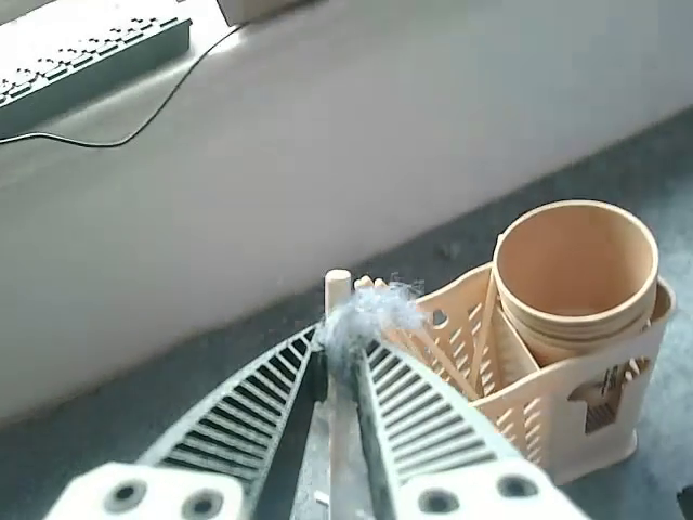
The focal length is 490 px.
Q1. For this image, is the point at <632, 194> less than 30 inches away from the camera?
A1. yep

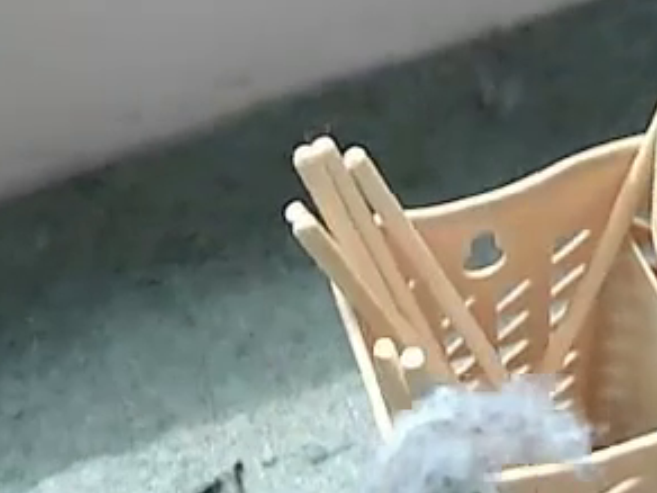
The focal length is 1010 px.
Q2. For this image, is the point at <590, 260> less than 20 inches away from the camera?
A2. yep

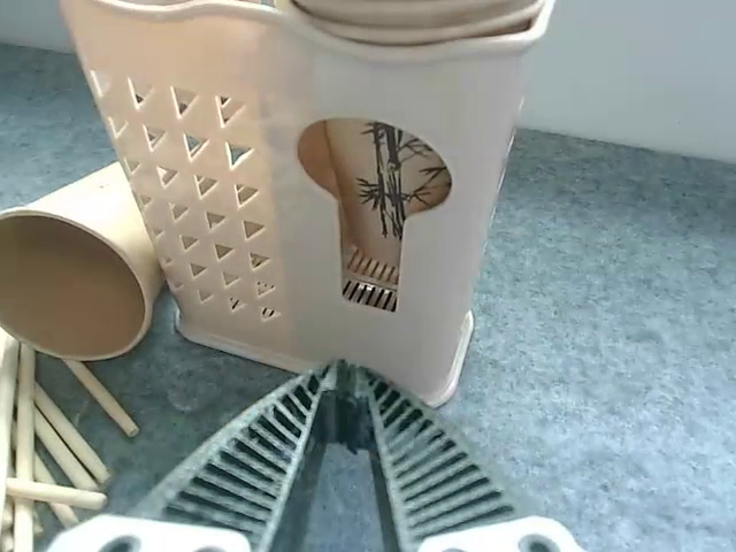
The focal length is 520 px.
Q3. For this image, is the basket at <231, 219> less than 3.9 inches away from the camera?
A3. nope

